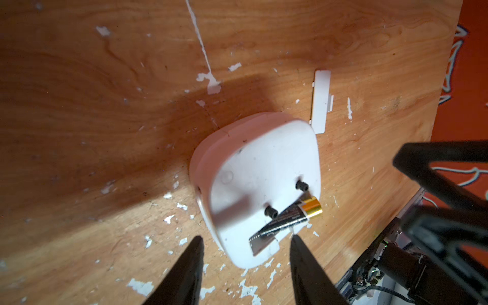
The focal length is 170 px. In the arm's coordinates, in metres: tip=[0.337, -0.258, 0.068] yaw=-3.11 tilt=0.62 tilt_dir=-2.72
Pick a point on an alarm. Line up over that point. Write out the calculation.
Alarm: at (254, 185)
Spot straight below the gripper: (242, 238)
Gap right in the picture ~ 0.008 m
Gap up in the picture ~ 0.029 m
Picture right, in the arm's axes = (cos(yaw), sin(yaw)) = (cos(-3.11), sin(-3.11)) = (-1.000, -0.032)
Picture up, in the arm's axes = (-sin(yaw), cos(yaw)) = (0.032, -1.000)
Move = gap right * picture right + gap up * picture up = 0.008 * (-1.000, -0.032) + 0.029 * (0.032, -1.000) = (-0.007, -0.029) m
Goal = tip + move = (0.337, -0.258) + (-0.007, -0.029) = (0.330, -0.287) m
Length of the move = sqrt((-0.007)**2 + (-0.029)**2) = 0.030 m
Lined up already (within 0.02 m)? 0.030 >= 0.02, so no
